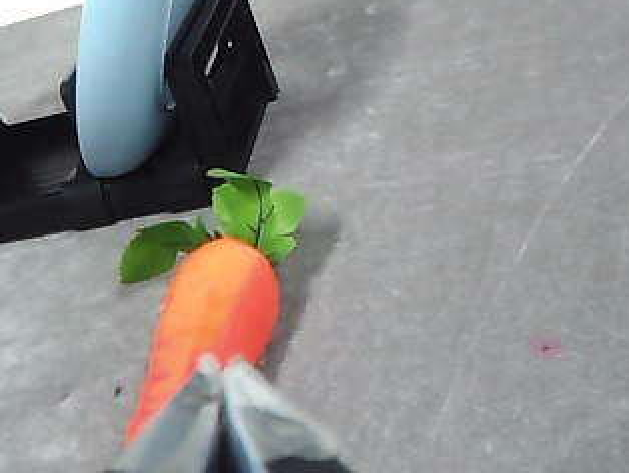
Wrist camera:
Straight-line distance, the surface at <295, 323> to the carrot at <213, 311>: 4.6cm.
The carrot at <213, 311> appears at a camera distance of 31.6cm.
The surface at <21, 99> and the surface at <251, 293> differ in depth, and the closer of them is the surface at <251, 293>.
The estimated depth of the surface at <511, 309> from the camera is 32.4cm.
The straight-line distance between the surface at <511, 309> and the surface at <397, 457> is 7.2cm.
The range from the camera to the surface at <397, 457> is 28.5cm.
